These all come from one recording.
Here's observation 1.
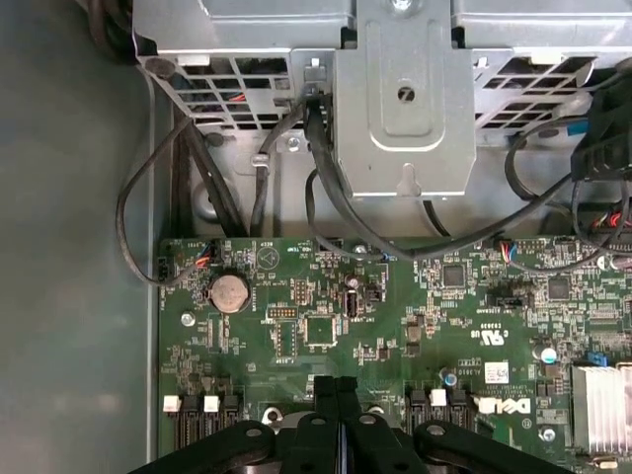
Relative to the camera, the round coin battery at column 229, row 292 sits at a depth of 8.2 inches.
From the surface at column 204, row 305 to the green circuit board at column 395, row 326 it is 4.1 inches.
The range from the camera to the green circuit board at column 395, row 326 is 8.4 inches.
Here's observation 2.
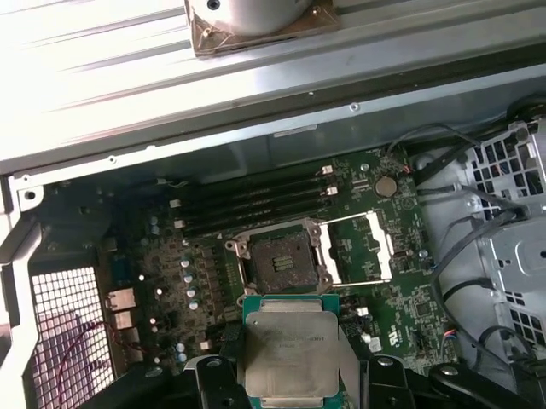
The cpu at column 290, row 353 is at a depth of 6.1 inches.
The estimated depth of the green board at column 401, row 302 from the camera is 12.7 inches.
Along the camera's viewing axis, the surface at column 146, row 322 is 12.7 inches out.
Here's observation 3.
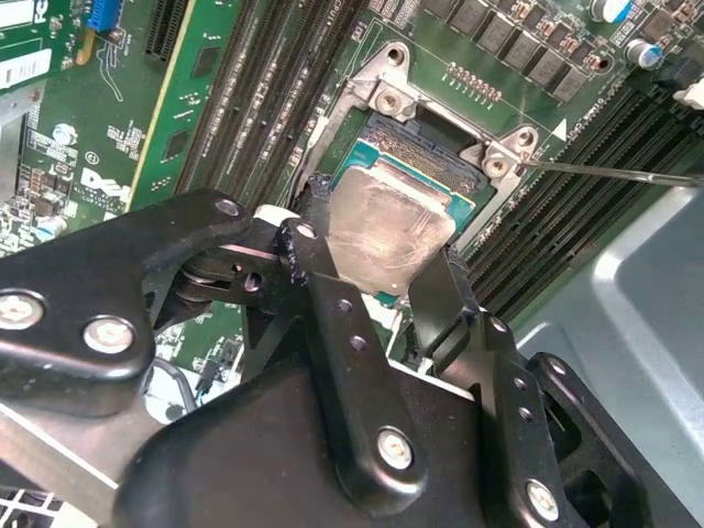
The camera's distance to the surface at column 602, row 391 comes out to 6.4 inches.
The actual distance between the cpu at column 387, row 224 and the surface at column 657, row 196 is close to 4.5 inches.
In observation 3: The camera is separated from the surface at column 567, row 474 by 3.8 inches.
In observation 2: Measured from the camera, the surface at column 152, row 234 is 13.1 inches away.
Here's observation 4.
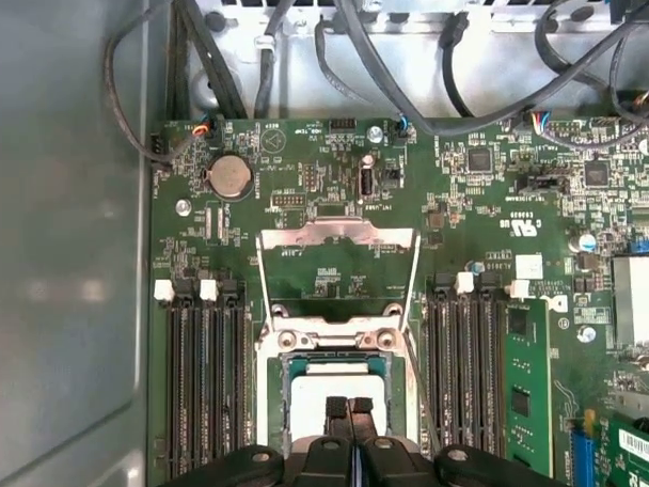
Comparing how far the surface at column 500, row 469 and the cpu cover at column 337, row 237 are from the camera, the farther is the cpu cover at column 337, row 237.
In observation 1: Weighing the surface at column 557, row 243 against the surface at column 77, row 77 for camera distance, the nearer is the surface at column 77, row 77.
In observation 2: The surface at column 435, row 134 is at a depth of 13.0 inches.
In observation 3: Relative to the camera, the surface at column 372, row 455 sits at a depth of 2.3 inches.
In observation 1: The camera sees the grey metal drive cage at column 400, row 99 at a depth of 5.4 inches.
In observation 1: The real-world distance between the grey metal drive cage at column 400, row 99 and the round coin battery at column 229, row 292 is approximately 5.1 inches.
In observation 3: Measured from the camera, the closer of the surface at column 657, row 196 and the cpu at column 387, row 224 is the cpu at column 387, row 224.
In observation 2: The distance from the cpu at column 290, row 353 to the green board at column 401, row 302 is 8.1 inches.
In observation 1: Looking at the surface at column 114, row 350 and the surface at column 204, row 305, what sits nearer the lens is the surface at column 114, row 350.
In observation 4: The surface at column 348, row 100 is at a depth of 9.0 inches.
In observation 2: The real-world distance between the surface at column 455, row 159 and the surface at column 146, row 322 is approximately 13.8 inches.
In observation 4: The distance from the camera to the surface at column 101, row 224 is 6.6 inches.
